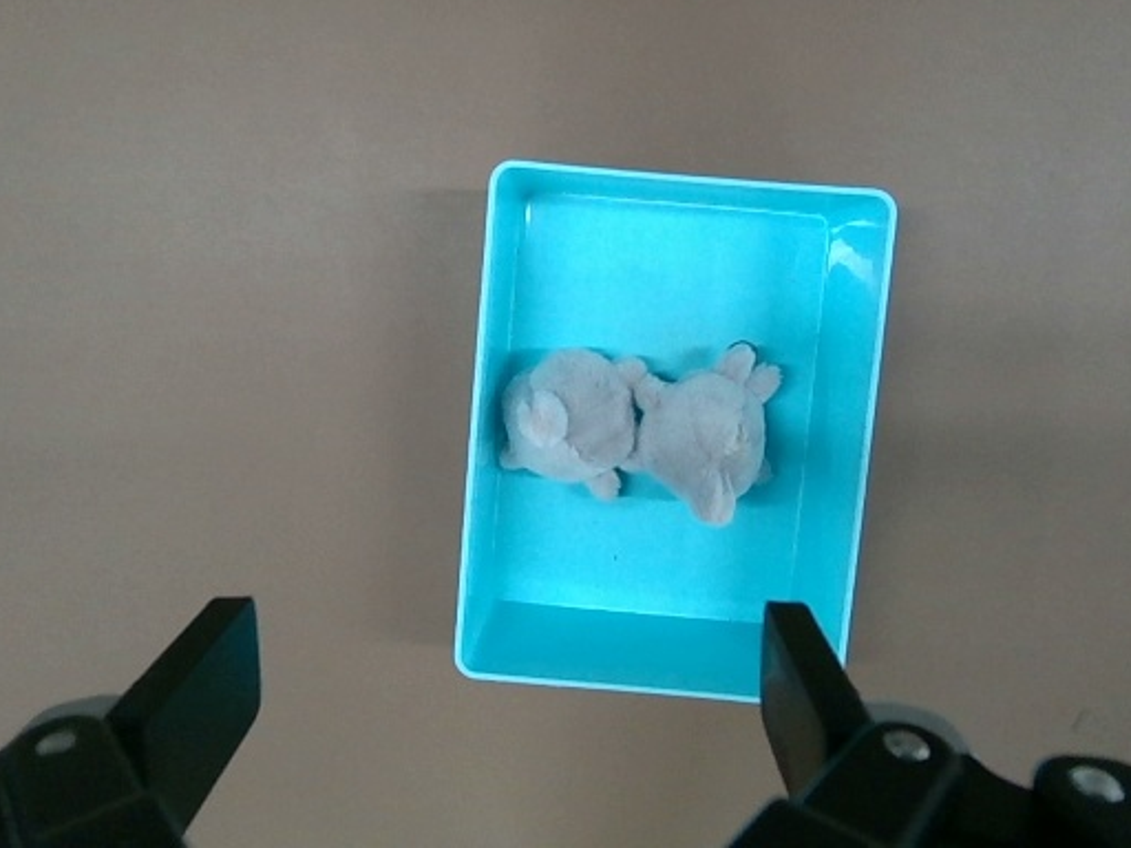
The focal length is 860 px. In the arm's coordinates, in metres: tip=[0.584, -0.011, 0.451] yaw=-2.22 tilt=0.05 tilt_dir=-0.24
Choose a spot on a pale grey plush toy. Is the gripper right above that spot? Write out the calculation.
Pale grey plush toy: at (701, 440)
Spot straight below the gripper: (561, 402)
Gap right in the image ≈ 0.088 m
Gap up in the image ≈ -0.027 m
Image right, in the arm's axes = (cos(yaw), sin(yaw)) = (cos(-2.22), sin(-2.22)) = (-0.605, -0.797)
Image up, in the arm's axes = (-sin(yaw), cos(yaw)) = (0.797, -0.605)
Move = gap right * image right + gap up * image up = 0.088 * (-0.605, -0.797) + (-0.027) * (0.797, -0.605) = (-0.075, -0.054) m
Target = tip + move = (0.584, -0.011) + (-0.075, -0.054) = (0.509, -0.065) m
Distance to move = sqrt((-0.075)^2 + (-0.054)^2) = 0.092 m
Lined up (within 0.02 m)? 0.092 >= 0.02, so no
